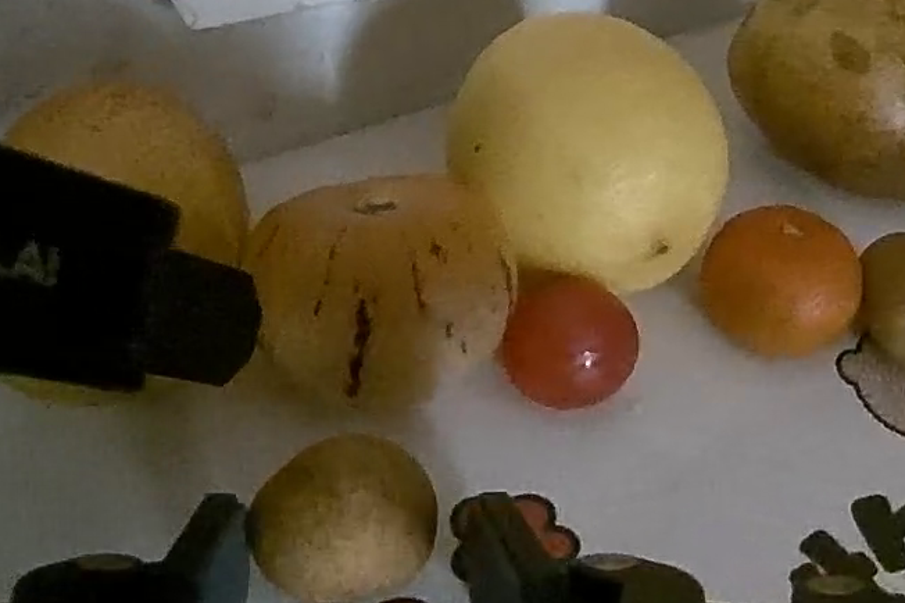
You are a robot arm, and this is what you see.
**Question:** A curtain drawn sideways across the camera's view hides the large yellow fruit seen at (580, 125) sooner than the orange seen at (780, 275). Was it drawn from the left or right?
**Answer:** Left

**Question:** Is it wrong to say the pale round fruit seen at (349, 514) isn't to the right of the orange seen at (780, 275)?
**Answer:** No

